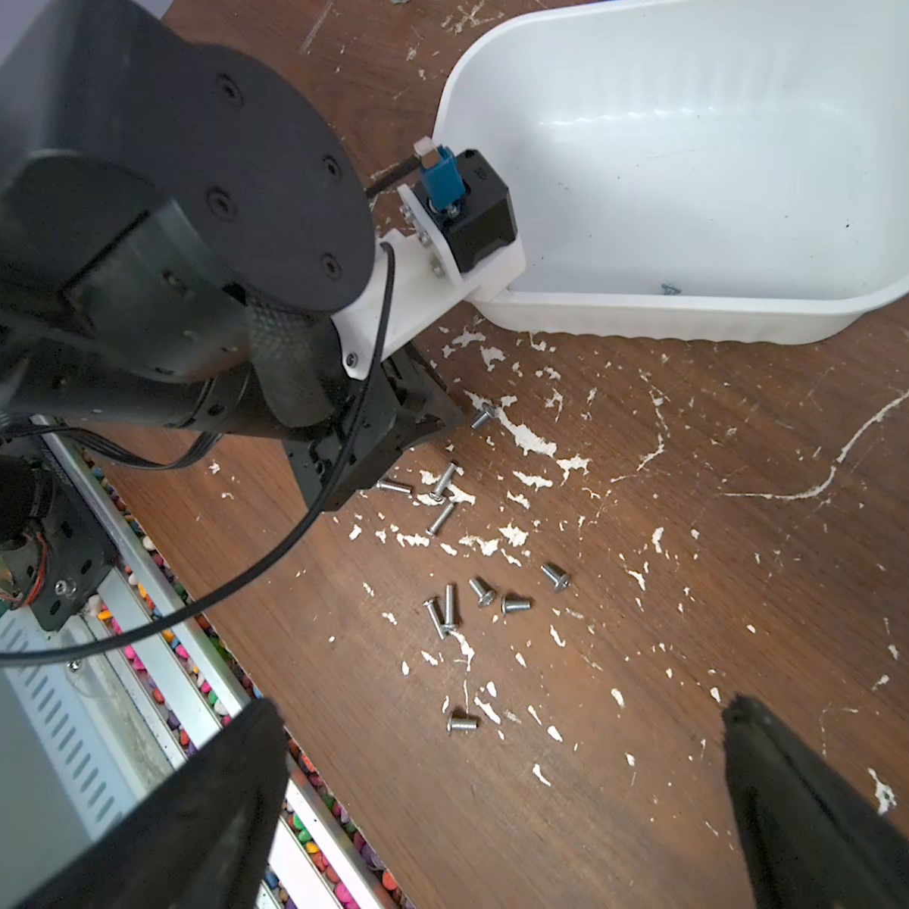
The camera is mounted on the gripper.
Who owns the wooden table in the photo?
The photo can't tell us who owns the table.
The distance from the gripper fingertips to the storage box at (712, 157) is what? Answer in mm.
321 mm.
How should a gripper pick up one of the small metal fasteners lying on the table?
Pinch it gently by its shaft
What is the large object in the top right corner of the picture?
A white plastic tub
